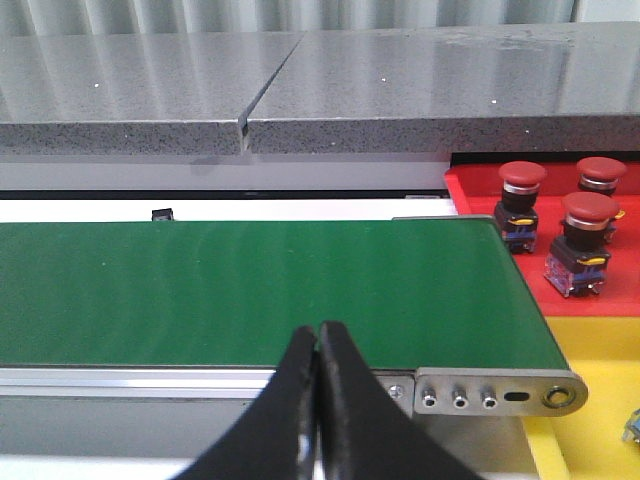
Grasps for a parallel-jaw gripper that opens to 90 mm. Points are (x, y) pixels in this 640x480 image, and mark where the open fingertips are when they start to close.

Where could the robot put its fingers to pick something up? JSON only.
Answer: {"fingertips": [[539, 229], [627, 247]]}

